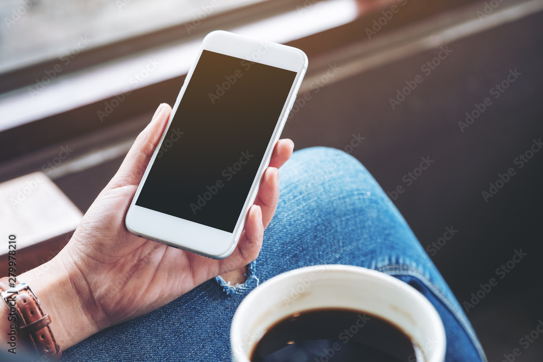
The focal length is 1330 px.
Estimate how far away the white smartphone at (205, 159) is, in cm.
78.2
